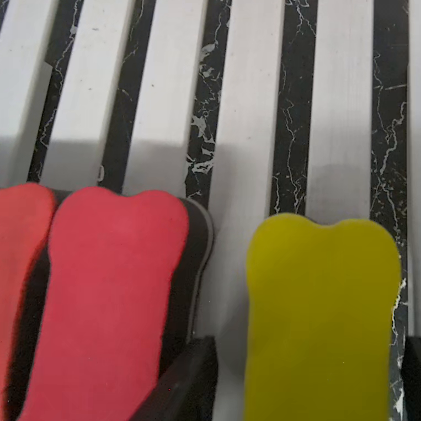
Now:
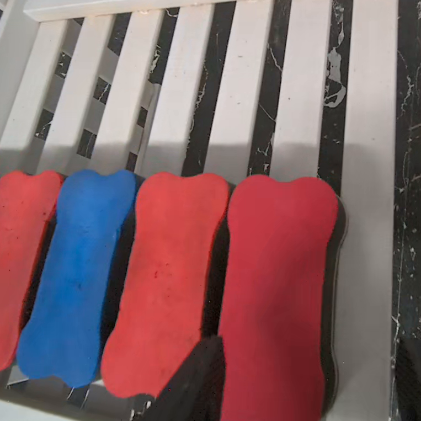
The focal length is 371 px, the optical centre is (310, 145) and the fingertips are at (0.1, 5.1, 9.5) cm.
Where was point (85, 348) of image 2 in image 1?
out of view
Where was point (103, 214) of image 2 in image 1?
out of view
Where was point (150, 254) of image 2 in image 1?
out of view
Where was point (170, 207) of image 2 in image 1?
out of view
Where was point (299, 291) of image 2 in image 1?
[135, 335]
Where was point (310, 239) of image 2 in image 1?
[153, 269]
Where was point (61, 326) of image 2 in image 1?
out of view
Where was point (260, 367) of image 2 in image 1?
out of view
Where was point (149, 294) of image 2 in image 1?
out of view
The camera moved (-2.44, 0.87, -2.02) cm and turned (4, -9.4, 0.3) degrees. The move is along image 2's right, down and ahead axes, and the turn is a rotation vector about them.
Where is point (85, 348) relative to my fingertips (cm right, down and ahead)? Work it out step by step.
Same point in image 1: out of view, so can't triangulate
Estimated depth ≈ 12.6 cm
Right of the camera ≈ -7.6 cm
Down from the camera ≈ 6.4 cm
From the fingertips = (right, down, depth) − fingertips = (-7.6, 6.4, 12.6) − (0.1, 5.1, 9.5) = (-7.7, 1.3, 3.1) cm
Is that point where the fingertips would close? no
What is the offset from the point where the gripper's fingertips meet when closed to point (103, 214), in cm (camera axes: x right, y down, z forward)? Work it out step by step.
Same point in image 1: out of view, so can't triangulate
Estimated depth ≈ 14.1 cm
Right of the camera ≈ -7.9 cm
Down from the camera ≈ 2.4 cm
From the fingertips = (right, down, depth) − fingertips = (-7.9, 2.4, 14.1) − (0.1, 5.1, 9.5) = (-8.0, -2.7, 4.6) cm
Is that point where the fingertips would close? no
